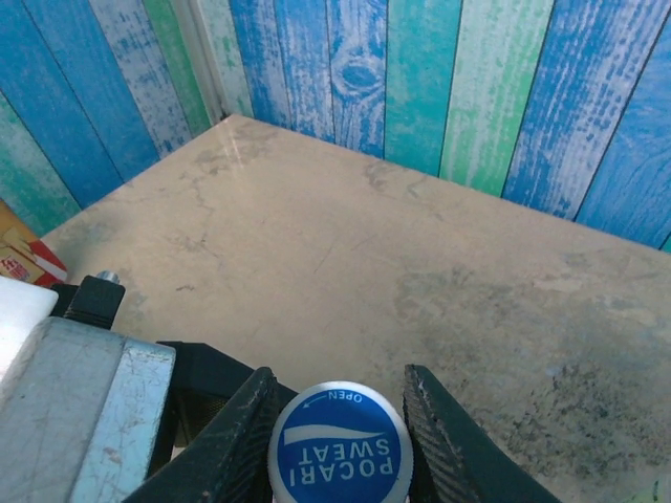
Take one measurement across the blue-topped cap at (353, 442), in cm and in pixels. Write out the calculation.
Physical size ≈ 2.7 cm
Edges: (271, 442), (410, 442)
Size in the image = 410 - 271 = 139 px
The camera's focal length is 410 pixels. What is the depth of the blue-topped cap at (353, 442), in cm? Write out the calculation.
Depth = focal length × physical size / size in the image = 410 × 2.7 / 139 = 8.0 cm
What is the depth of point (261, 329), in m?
0.439
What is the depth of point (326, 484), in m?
0.074
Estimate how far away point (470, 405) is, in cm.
36.4
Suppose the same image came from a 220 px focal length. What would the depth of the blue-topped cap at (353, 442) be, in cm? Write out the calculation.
Depth = focal length × physical size / size in the image = 220 × 2.7 / 139 = 4.3 cm
